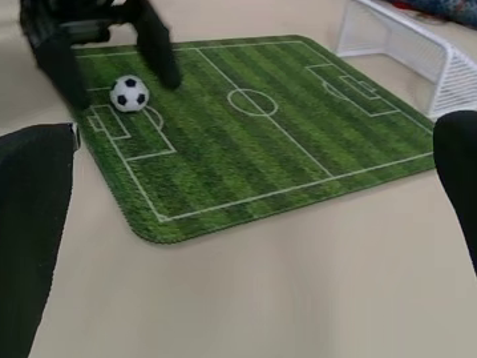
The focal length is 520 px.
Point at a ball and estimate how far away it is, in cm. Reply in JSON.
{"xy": [129, 93], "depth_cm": 30.8}
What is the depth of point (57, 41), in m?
0.296
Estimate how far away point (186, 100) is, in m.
0.339
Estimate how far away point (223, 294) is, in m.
0.207
